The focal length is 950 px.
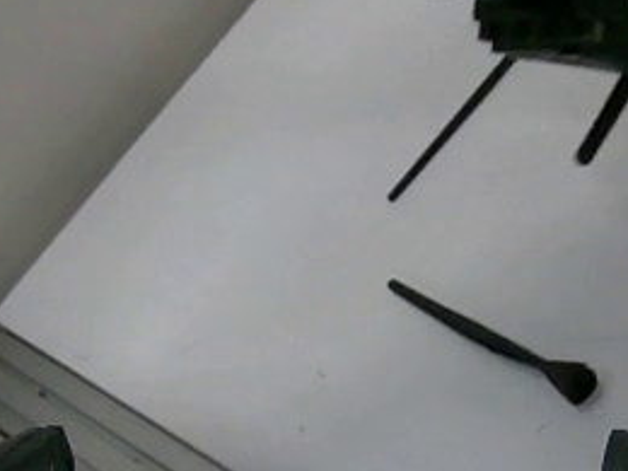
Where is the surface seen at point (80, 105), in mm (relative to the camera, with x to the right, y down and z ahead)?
(-227, -126, 960)

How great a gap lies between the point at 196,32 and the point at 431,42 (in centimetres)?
32.9

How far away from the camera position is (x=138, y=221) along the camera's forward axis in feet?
2.793

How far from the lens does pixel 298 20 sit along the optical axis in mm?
924

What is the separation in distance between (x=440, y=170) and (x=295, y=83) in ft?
0.724

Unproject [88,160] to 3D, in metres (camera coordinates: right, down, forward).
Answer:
(-0.225, -0.073, 0.973)

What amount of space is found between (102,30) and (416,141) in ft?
1.295

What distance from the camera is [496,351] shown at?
0.550 meters

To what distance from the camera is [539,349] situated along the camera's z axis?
53.9cm

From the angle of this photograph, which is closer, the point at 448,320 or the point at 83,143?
the point at 448,320

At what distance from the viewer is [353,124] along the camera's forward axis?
0.773 metres

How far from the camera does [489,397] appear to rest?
536mm

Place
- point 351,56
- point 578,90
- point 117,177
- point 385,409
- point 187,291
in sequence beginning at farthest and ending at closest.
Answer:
1. point 117,177
2. point 351,56
3. point 187,291
4. point 578,90
5. point 385,409

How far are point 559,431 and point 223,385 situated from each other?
0.254 m

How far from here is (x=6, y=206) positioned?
92.7 centimetres

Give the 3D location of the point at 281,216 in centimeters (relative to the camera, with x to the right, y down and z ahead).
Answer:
(-2.5, -1.4, 74.7)

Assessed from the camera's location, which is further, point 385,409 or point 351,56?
point 351,56

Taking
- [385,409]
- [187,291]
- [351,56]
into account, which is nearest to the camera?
[385,409]

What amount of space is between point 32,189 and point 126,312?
0.762 feet

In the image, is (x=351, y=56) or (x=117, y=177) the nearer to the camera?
(x=351, y=56)

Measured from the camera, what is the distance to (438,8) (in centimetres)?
81.2

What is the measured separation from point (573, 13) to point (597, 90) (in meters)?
0.204

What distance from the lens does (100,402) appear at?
721mm
